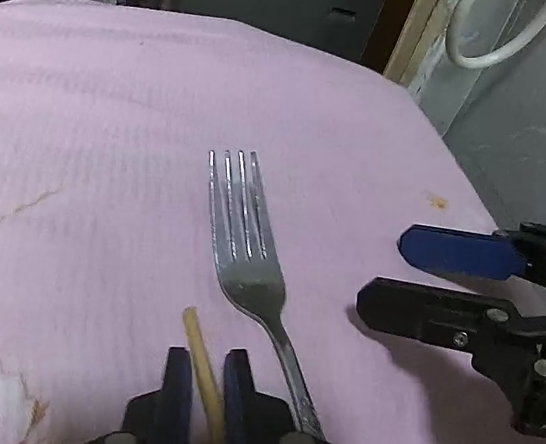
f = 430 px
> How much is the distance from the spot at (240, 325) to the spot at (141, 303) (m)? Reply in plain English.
Straight-line distance, the spot at (240, 325) to the spot at (141, 303): 0.033 meters.
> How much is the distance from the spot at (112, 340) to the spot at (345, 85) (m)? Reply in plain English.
Straight-line distance, the spot at (112, 340) to the spot at (345, 85): 0.230 meters.
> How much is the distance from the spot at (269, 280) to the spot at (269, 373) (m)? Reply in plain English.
Straight-line distance, the spot at (269, 280) to the spot at (269, 373): 0.036 meters.
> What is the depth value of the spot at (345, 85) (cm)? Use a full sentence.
The spot at (345, 85) sits 28.0 centimeters from the camera.
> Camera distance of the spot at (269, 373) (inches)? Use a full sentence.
The range from the camera to the spot at (269, 373) is 5.0 inches.
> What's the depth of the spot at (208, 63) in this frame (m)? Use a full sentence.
The camera is separated from the spot at (208, 63) by 0.230 meters.
